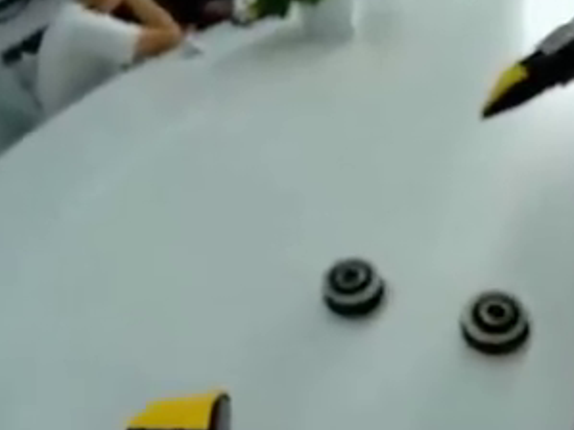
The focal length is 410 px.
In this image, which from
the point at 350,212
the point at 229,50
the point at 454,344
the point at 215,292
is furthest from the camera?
the point at 229,50

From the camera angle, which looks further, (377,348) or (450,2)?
(450,2)

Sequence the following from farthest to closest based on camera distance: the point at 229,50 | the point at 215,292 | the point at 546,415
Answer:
1. the point at 229,50
2. the point at 215,292
3. the point at 546,415

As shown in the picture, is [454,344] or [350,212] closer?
[454,344]

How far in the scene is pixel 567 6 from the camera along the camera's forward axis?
0.83m

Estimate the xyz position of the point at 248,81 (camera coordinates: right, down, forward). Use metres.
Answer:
(-0.077, -0.235, 0.709)

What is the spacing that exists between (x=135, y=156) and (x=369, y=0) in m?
0.91

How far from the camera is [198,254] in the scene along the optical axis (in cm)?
36.8

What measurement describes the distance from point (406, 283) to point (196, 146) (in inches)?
14.36

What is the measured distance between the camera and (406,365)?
0.761ft

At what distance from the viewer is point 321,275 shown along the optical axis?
309 millimetres

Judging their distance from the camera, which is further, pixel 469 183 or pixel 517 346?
pixel 469 183

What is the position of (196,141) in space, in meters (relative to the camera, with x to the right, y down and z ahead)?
(-0.130, -0.101, 0.561)

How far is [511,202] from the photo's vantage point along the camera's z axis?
1.026 feet

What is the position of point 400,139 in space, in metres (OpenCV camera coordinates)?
(0.124, -0.085, 0.436)

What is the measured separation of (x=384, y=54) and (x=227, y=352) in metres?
0.59

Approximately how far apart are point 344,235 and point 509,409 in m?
0.19

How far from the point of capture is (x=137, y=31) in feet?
3.45

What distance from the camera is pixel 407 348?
24.1 centimetres

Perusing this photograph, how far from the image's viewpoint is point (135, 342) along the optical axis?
0.30 meters

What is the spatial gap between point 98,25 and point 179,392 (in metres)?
1.09

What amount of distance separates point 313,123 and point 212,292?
275 millimetres

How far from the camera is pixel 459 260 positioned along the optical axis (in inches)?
11.15
